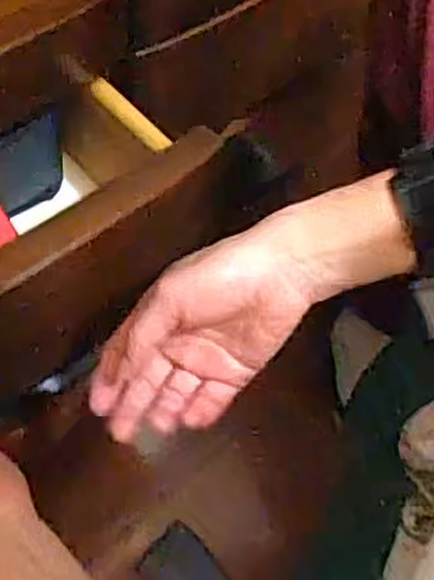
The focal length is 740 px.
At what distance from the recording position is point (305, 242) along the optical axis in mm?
401

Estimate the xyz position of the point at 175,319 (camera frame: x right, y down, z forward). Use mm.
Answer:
(-23, 14, 406)

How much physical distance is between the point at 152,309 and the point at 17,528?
123mm

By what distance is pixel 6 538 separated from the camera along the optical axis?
37.0 centimetres

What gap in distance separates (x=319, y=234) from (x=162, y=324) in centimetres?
9.4

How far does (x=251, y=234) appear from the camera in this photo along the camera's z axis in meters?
0.401

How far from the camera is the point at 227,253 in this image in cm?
39.9

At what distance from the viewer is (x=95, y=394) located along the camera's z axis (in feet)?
1.410

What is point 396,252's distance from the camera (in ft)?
1.329

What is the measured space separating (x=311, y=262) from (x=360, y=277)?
27mm

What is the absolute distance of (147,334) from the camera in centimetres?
40.5

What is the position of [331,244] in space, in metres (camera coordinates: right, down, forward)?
(0.057, -0.026, 0.402)

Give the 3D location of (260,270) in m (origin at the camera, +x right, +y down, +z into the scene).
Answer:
(0.021, -0.012, 0.403)

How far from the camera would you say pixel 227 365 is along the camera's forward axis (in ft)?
1.447

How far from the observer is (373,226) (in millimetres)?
398
